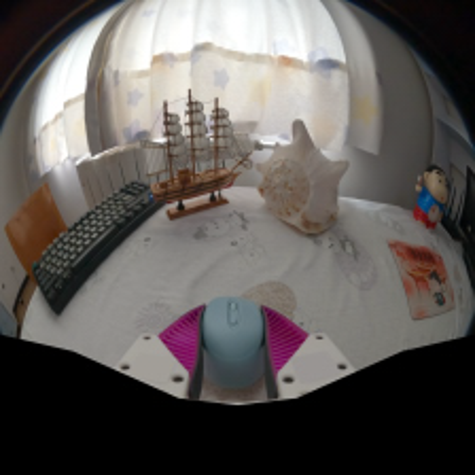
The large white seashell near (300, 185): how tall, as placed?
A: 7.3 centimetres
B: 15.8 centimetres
B: 15.8 centimetres
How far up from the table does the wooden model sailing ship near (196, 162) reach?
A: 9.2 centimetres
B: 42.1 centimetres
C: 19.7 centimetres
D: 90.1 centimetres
C: 19.7 centimetres
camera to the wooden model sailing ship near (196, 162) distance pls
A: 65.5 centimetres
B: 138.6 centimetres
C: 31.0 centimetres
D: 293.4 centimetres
C: 31.0 centimetres
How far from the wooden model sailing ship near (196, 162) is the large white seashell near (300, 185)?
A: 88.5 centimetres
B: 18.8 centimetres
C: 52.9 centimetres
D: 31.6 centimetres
B: 18.8 centimetres
